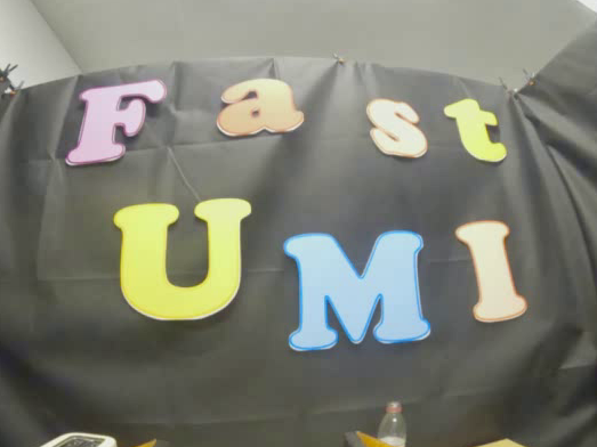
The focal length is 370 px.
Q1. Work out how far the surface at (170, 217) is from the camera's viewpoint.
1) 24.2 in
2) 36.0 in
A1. 2) 36.0 in

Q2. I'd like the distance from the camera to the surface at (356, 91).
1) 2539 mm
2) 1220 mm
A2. 2) 1220 mm

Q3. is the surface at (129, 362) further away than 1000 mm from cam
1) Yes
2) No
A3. 2) No

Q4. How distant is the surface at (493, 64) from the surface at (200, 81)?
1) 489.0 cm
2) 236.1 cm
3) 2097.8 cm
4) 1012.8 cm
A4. 2) 236.1 cm

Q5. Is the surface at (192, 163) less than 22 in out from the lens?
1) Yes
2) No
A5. 2) No

